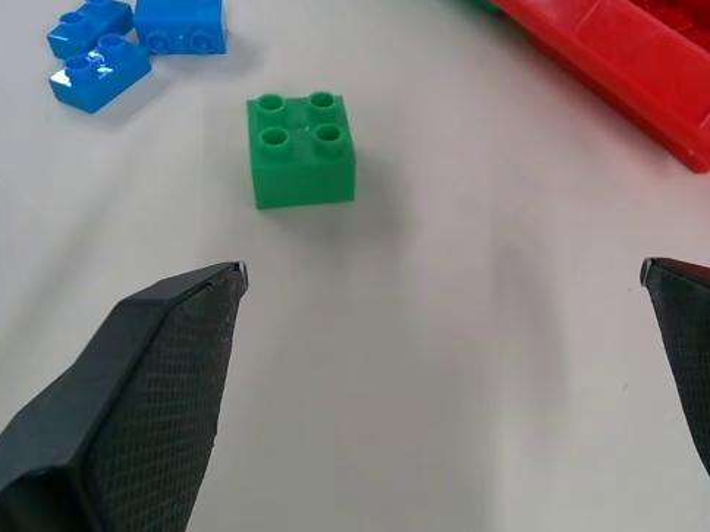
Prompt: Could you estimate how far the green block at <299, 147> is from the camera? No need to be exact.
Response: Approx. 177 mm

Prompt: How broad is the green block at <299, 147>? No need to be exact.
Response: Approx. 31 mm

